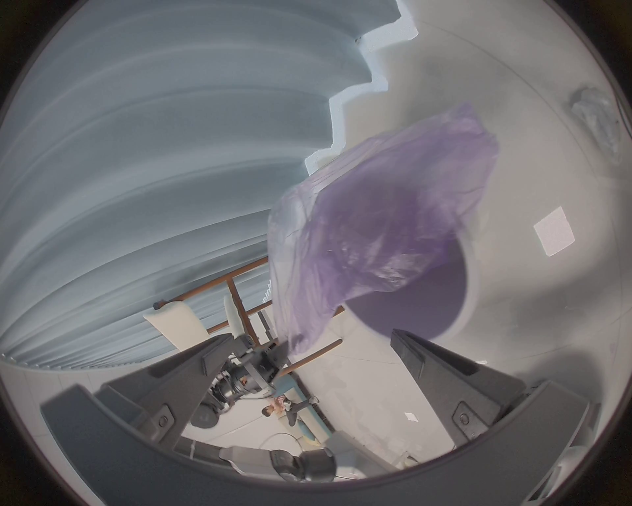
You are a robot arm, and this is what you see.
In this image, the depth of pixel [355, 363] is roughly 82.0 cm.
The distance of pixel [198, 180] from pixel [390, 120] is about 50.6 cm.
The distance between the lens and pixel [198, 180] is 39.7 cm.
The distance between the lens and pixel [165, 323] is 49.8 cm.
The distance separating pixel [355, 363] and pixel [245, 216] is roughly 90.6 cm.
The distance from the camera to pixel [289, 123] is 35.3 cm.
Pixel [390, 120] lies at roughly 30.4 cm from the camera.
